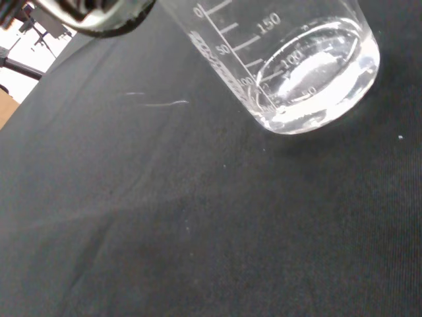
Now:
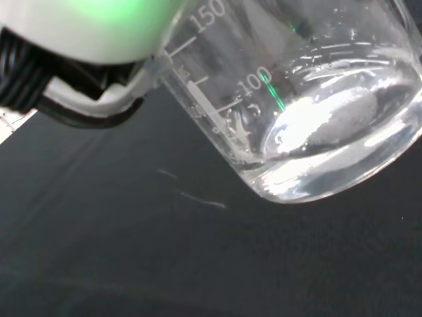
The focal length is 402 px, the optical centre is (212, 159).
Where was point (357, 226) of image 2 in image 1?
hidden
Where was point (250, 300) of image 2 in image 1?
[207, 179]
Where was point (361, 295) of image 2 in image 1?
[327, 131]
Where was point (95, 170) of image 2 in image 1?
[72, 116]
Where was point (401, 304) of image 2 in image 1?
[375, 124]
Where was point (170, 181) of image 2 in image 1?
[136, 99]
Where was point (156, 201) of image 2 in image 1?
[123, 122]
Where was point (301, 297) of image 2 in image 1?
[260, 157]
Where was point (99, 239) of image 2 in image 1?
[71, 174]
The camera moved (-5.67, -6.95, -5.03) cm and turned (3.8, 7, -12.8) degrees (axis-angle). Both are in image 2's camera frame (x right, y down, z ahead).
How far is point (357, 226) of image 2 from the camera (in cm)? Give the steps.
Same point in image 1: hidden, so can't triangulate
Depth by eye ≈ 27.0 cm
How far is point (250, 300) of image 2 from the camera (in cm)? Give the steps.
Same point in image 1: (207, 179)
Lens distortion: small
Without the rotation = (207, 179) rotated by (-3.8, -7, 12.8) degrees = (150, 199)
Disparity in y = 199 - 300 = -101 px
Pixels from centre = 199 - 159 = 40 px
Depth = (focal length * move down - pixels from centre * move ahead) / disparity = (402 * (-6.95) - 40 * (-5.03)) / (-101) = (-2793.9 - (-201.2)) / (-101) = -2592.7 / (-101) = 25.7 cm
